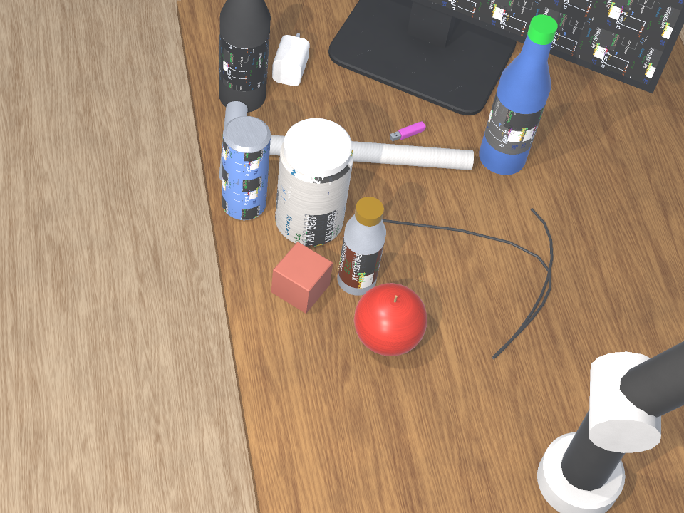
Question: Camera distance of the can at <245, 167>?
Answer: 1.36 metres

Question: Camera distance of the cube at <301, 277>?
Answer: 1.35 metres

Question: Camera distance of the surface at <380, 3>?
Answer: 1.66 metres

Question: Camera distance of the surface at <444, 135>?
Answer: 1.55 metres

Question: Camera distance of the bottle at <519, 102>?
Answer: 1.41 metres

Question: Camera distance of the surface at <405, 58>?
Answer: 1.61 metres

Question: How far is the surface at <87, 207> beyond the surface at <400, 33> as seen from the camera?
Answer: 0.62 metres

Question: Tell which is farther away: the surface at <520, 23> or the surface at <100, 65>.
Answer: the surface at <100, 65>

